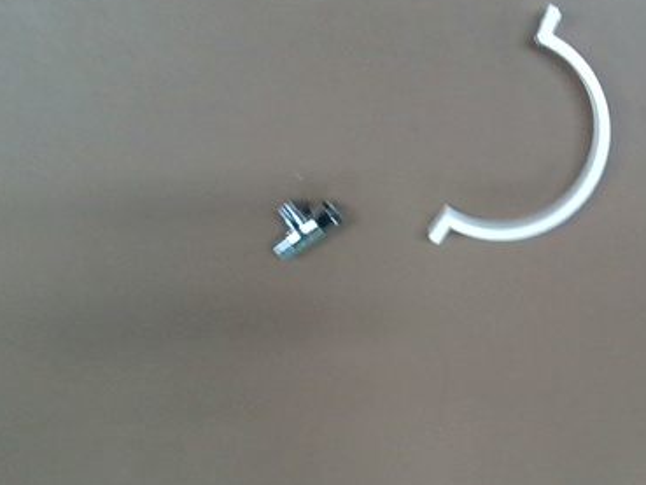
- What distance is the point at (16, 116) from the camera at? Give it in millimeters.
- That's 577 mm.
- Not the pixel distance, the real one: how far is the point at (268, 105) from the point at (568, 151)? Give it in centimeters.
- The distance is about 23.4 cm.
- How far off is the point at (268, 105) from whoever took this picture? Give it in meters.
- Roughly 0.539 m.
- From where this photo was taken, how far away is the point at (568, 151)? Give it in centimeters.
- 50.6 cm or so.
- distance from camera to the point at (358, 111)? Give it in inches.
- Its depth is about 20.8 in.
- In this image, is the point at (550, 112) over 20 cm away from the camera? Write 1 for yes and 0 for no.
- 1
